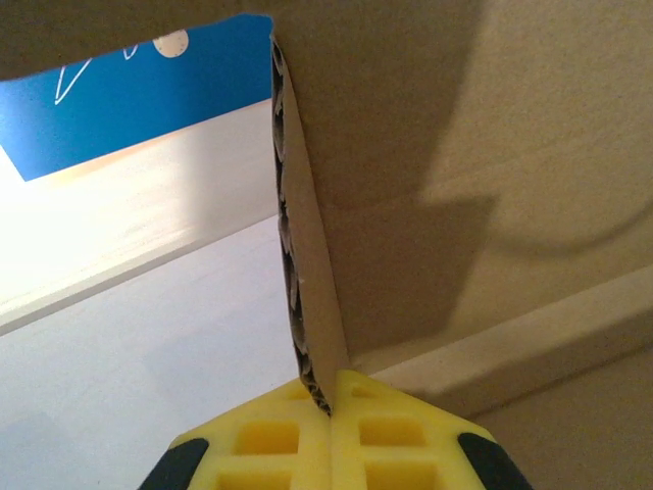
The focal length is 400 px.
does the camera sit more than 20 centimeters from the point at column 55, row 103
True or false?
true
How far is the point at column 36, row 248 away from the point at column 611, row 458, in cm?
51.0
Need the farther of the point at column 611, row 458 and the point at column 163, row 150 from the camera.
point at column 163, row 150
How far does the camera sit from the point at column 485, row 446, in cm?
6.0
What's the range from the camera to the point at column 36, row 248, in cm?
42.5
Is the point at column 139, row 186 at less than 30 centimeters from the camera? True or false?
false
What's the camera's distance to the point at column 197, row 447, in cm?
6.1
Any idea how far the point at column 197, row 447 is from the point at column 485, row 446, in cm?
4.4
